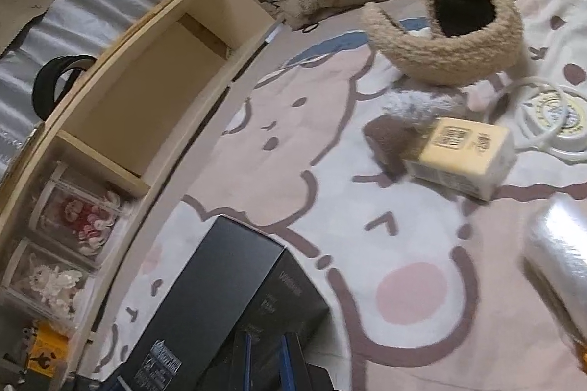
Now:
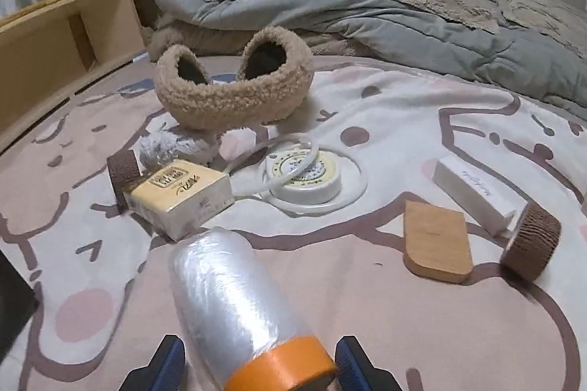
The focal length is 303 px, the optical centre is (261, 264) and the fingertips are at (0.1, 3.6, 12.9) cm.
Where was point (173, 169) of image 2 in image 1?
[449, 128]
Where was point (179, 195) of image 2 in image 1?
[482, 155]
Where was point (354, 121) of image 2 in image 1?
[564, 57]
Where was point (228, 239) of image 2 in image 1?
[568, 203]
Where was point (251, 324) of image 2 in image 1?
out of view
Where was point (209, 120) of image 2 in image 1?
[460, 74]
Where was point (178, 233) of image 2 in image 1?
[489, 194]
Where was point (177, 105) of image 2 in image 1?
[422, 63]
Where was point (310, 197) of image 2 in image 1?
[579, 144]
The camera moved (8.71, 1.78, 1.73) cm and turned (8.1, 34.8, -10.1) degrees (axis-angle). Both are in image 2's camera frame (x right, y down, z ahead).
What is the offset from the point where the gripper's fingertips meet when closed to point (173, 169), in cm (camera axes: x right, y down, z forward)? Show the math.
In image 1: (449, 128)
Lens distortion: too large to triangulate
Estimated depth ≈ 21.0 cm
Right of the camera ≈ -6.5 cm
Down from the camera ≈ -7.1 cm
Offset = (right, down, depth) - fingertips = (-6.5, -7.1, 21.0) - (0.1, 3.6, 12.9) = (-6.6, -10.7, 8.1) cm
Between the fingers? no
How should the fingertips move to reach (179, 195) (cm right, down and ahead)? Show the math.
In image 1: (482, 155)
Lens distortion: too large to triangulate
Estimated depth ≈ 18.2 cm
Right of the camera ≈ -5.2 cm
Down from the camera ≈ -4.4 cm
Offset = (right, down, depth) - fingertips = (-5.2, -4.4, 18.2) - (0.1, 3.6, 12.9) = (-5.3, -8.0, 5.3) cm
Between the fingers? no
